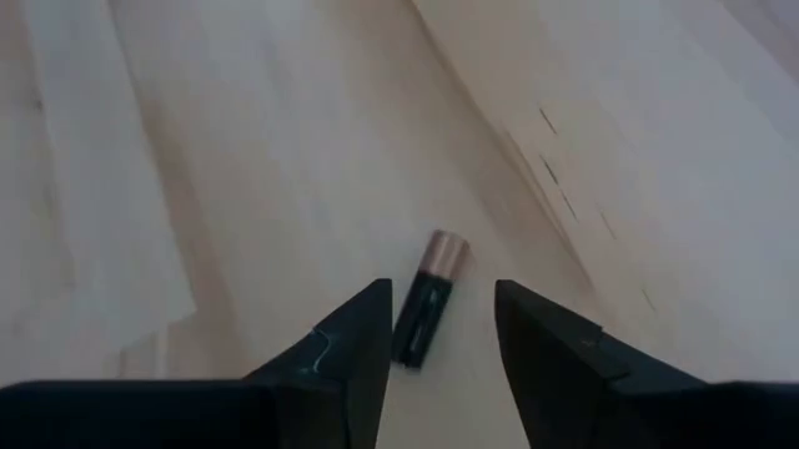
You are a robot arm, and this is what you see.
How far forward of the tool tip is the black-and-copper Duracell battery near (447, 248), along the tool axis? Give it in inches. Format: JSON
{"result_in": 1.4}
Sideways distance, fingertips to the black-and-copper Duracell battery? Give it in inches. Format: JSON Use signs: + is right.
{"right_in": 0.2}
